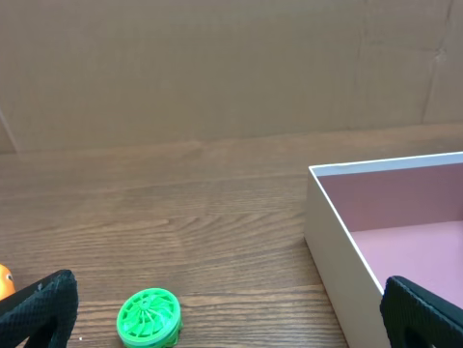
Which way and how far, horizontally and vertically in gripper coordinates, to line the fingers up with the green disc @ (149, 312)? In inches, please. 2.6 to the left and 5.4 down
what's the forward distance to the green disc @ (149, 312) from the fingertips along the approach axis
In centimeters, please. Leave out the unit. 10.6
